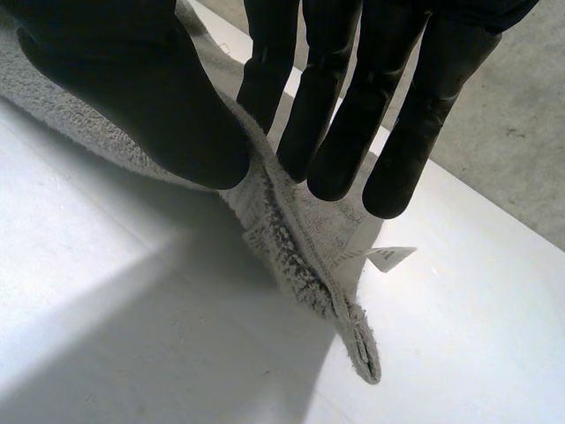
Comparing the point at (136, 283) and the point at (525, 40), the more distant object is the point at (525, 40).
Measured from the camera, the point at (494, 107) is 55.1 centimeters away.
The direct distance between the point at (136, 283) and the point at (200, 274) works out to 3.4 centimeters.
From the lens, the point at (510, 186) is about 58.1 centimeters away.
From the lens, the point at (534, 164) is about 55.5 centimeters away.
The point at (252, 345) is at a depth of 18.0 centimeters.
